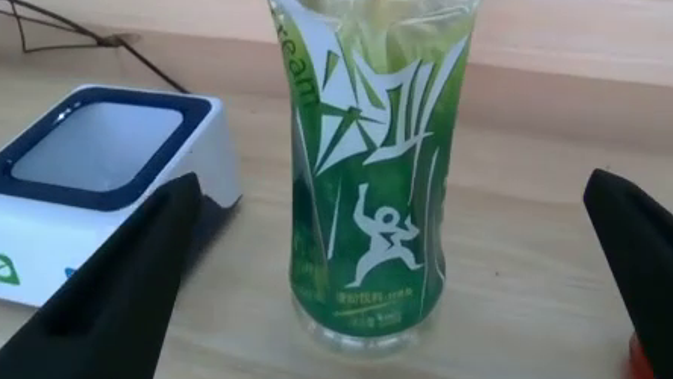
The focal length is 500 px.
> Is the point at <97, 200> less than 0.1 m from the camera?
no
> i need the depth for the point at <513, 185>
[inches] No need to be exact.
Somewhere near 12 in.
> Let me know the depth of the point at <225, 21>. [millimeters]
Looks like 547 mm.
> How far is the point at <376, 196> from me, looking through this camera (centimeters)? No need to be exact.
17 cm.
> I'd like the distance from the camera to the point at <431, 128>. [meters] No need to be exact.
That's 0.16 m.
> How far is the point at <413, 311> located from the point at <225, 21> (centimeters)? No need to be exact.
About 44 cm, straight-line.
